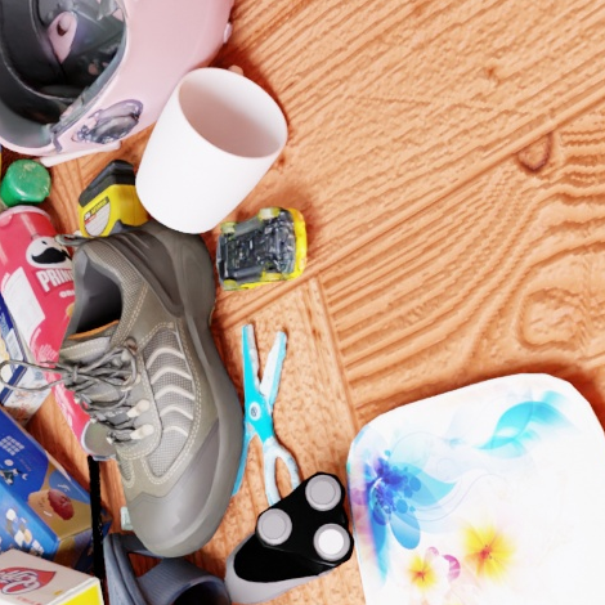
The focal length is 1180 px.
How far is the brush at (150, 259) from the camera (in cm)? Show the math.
Edges: (74, 273), (214, 273)
Physical span across the view ≈ 11.1 cm
Span in pixels = 214 − 74 = 140 px
Distance from the camera = focal length × physical span ÷ span in pixels = 1180 × 11.1 ÷ 140 = 93.6 cm
